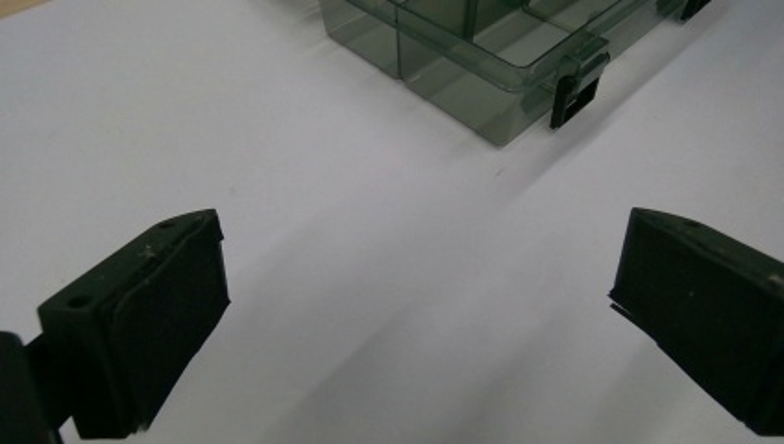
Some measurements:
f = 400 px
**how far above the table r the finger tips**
The tips are 3.6 centimeters up.

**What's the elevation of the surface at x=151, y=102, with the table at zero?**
Its height is 0.0 centimeters.

